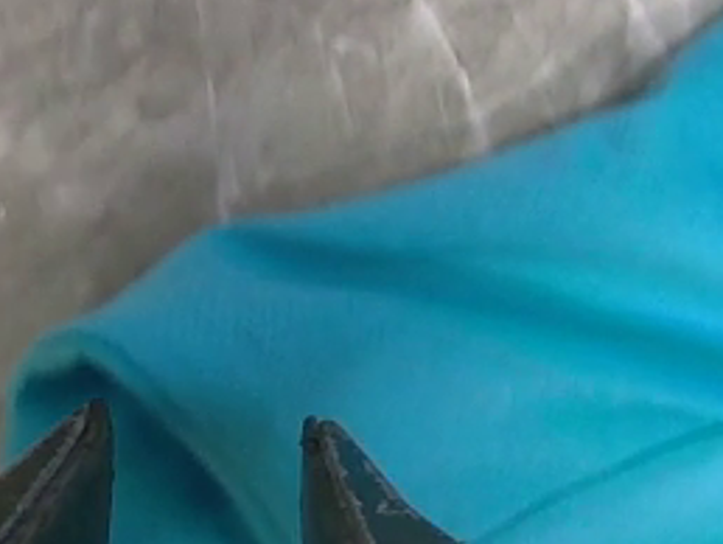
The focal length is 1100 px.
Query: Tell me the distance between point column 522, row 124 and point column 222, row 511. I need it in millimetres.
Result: 85
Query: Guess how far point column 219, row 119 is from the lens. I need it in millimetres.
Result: 181
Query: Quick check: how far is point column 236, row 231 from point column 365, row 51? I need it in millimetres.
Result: 37
